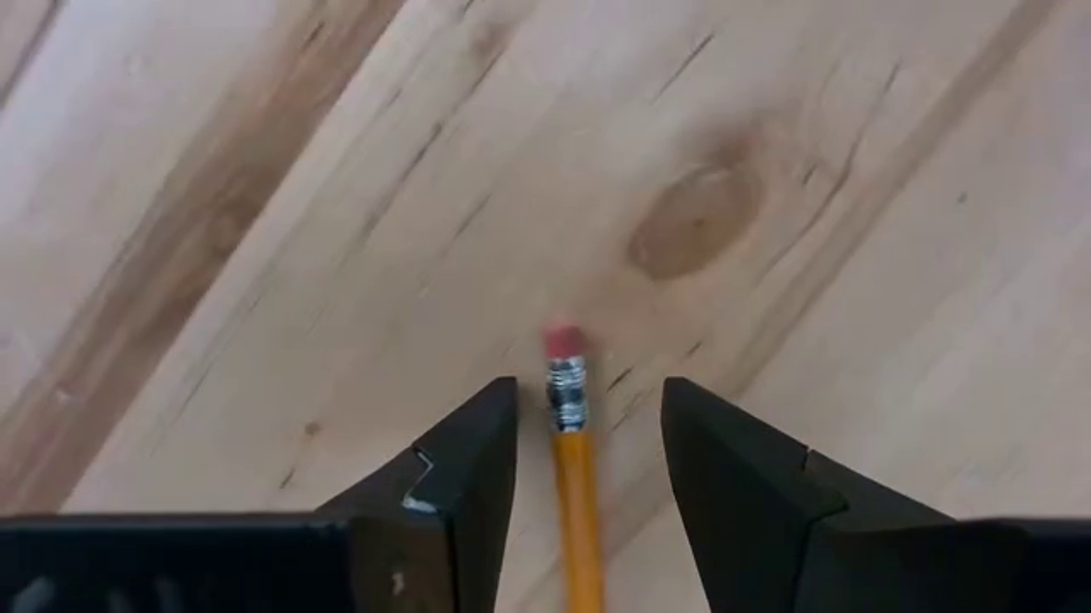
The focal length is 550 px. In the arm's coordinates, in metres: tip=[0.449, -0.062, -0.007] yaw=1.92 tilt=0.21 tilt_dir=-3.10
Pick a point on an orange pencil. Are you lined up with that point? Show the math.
Orange pencil: at (573, 457)
Going straight down, the gripper lands at: (597, 403)
Error right in the image ≈ -0.005 m
Error up in the image ≈ -0.009 m
Image right, in the arm's axes = (cos(yaw), sin(yaw)) = (cos(1.92), sin(1.92)) = (-0.342, 0.940)
Image up, in the arm's axes = (-sin(yaw), cos(yaw)) = (-0.940, -0.342)
Move = error right × image right + error up × image up = -0.005 × (-0.342, 0.940) + (-0.009) × (-0.940, -0.342) = (0.010, -0.002) m
Goal = tip + move = (0.449, -0.062) + (0.010, -0.002) = (0.459, -0.064) m
Distance to move = √(0.010² + (-0.002)²) = 0.010 m
Lined up (within 0.02 m)? 0.010 < 0.02, so yes
